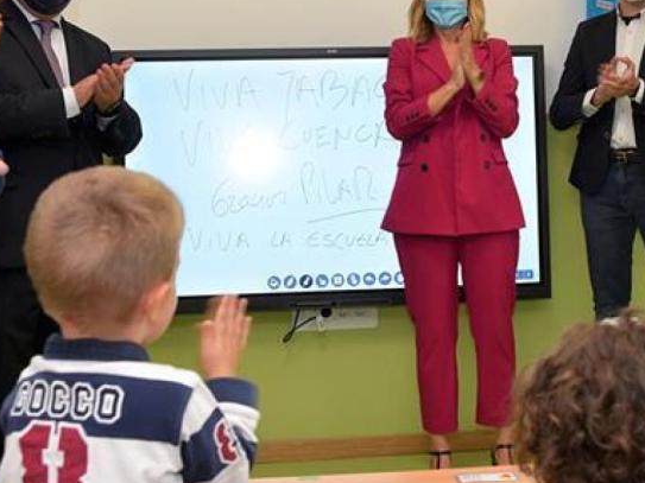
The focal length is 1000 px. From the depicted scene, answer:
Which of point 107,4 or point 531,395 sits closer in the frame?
point 531,395

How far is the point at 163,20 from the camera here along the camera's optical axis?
12.7 ft

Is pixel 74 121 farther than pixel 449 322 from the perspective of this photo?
No

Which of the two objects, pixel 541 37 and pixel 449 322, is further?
pixel 541 37

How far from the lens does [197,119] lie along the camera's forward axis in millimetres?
3808

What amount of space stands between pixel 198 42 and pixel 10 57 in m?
1.18

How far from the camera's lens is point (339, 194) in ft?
12.8

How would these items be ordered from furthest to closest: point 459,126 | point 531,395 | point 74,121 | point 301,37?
point 301,37, point 459,126, point 74,121, point 531,395

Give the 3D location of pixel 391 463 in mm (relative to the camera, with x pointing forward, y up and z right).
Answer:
(3973, -873, 272)

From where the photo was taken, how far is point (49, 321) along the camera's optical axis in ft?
8.92

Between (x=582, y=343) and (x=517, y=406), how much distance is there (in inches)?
4.6

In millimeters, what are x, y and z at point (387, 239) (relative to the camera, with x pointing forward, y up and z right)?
(3898, 10, 255)

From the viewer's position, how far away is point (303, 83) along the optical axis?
3.84 meters

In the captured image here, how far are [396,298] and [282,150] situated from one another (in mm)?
724

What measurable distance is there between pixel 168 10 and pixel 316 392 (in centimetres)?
161

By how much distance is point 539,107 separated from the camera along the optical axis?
3.90 m

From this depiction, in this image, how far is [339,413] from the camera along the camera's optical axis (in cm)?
399

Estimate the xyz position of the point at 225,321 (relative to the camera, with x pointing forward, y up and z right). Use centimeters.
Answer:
(137, -11, -13)

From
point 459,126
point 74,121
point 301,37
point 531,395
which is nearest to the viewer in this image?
point 531,395

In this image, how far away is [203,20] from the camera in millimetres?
3894

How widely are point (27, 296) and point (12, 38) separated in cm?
74

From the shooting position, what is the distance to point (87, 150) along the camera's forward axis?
2890 mm

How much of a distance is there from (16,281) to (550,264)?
219cm
